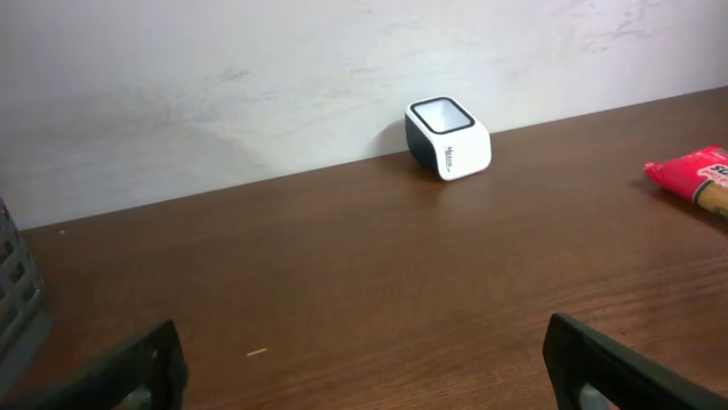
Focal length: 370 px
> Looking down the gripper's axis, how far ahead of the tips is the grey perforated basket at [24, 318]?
18.0 centimeters
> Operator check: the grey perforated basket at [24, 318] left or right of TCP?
left
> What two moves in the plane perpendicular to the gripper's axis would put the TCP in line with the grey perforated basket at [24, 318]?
30.7 centimeters left and 16.4 centimeters down
